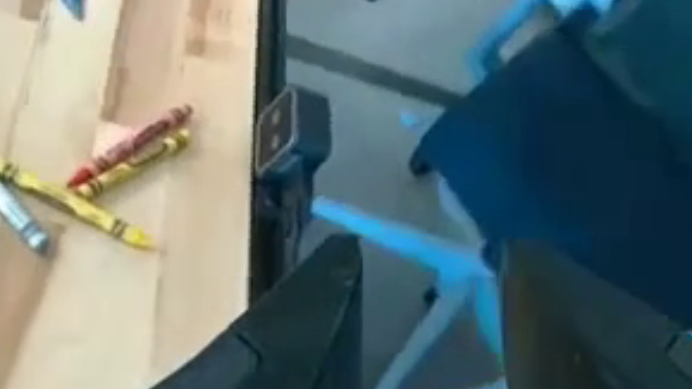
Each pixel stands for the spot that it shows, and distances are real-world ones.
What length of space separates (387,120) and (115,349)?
1.375 meters

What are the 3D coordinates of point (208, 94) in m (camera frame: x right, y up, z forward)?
(-0.087, 0.065, 0.495)

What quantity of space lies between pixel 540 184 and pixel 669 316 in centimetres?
27.3

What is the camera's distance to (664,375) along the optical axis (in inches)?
2.61

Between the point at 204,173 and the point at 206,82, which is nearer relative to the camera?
the point at 204,173

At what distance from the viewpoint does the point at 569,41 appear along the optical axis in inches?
52.66

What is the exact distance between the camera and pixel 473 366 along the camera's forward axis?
1.496 m

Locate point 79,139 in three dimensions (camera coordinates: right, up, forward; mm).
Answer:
(-148, 31, 433)

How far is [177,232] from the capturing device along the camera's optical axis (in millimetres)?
436

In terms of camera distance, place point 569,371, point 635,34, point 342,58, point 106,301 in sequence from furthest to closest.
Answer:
point 342,58 > point 635,34 > point 106,301 > point 569,371

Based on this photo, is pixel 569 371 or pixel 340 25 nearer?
pixel 569 371

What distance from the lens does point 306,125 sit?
0.448 metres

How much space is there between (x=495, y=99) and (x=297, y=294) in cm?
112.5

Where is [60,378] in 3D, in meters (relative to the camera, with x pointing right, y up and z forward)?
(-0.132, -0.085, 0.368)

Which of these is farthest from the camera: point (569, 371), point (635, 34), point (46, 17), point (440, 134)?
point (635, 34)

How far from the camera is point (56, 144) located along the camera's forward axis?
1.392 feet

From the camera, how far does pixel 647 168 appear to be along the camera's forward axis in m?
1.301

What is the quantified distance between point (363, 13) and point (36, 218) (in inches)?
61.01

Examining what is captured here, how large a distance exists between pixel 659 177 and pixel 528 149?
0.303m

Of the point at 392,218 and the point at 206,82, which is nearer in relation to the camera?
the point at 206,82

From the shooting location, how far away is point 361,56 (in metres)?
1.785

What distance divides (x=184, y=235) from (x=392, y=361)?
1050 millimetres

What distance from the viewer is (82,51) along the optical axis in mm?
462
